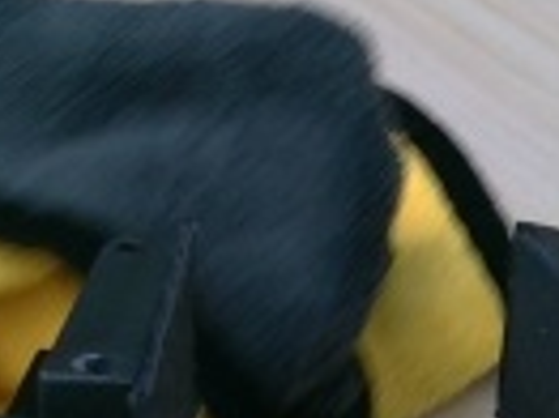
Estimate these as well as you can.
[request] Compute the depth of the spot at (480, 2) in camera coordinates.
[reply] 27.5 centimeters or so.
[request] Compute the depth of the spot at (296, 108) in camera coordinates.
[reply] 18.0 centimeters or so.
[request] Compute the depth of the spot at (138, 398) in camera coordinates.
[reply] 7.0 centimeters or so.
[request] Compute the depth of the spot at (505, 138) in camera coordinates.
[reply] 23.9 centimeters or so.
